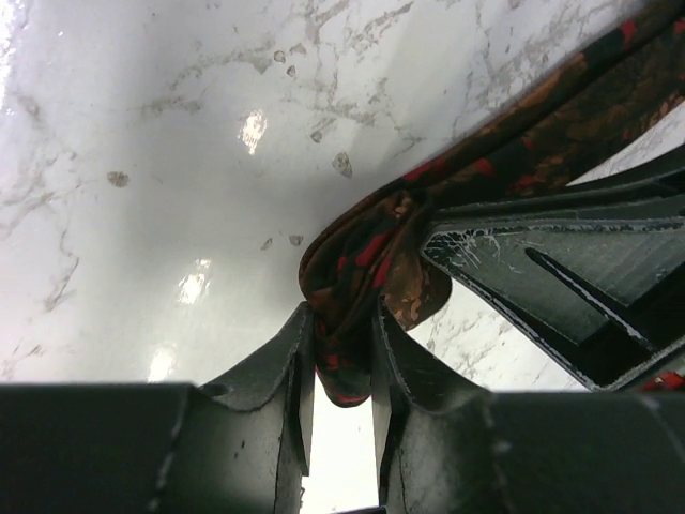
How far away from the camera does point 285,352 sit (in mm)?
97

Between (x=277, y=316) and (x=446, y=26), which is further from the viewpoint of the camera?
(x=277, y=316)

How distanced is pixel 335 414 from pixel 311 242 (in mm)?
112

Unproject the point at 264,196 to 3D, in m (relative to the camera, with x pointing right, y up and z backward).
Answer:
(-0.030, 0.022, -0.148)

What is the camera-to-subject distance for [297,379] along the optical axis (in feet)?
0.313

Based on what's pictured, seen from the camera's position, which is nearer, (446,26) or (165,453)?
(165,453)

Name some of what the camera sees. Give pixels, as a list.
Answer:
- tie (353, 257)

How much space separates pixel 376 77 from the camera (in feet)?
0.474

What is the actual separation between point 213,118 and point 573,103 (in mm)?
145

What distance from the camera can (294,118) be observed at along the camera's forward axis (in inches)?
5.48

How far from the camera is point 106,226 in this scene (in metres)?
0.129

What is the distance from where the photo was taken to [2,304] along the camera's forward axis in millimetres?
127

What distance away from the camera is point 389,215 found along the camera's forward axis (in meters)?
0.153

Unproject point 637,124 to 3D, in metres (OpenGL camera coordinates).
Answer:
(0.133, 0.062, -0.191)

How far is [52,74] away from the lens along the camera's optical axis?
10.6cm

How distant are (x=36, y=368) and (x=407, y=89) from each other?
16.2cm

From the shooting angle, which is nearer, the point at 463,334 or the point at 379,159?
the point at 379,159

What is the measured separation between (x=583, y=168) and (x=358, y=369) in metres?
0.136
